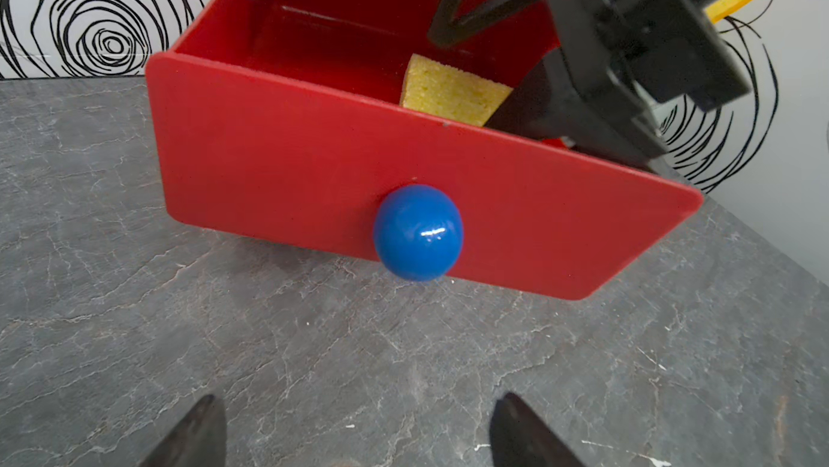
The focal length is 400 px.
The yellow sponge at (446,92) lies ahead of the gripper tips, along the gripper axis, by 16.6 cm.
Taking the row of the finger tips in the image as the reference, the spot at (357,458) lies below it.
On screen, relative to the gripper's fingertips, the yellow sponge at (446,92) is higher.
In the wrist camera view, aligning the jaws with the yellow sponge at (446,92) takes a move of 5.2 cm right and 2.6 cm up.
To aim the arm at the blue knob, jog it 2.0 cm right and 1.7 cm up.
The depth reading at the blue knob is 12.9 cm.
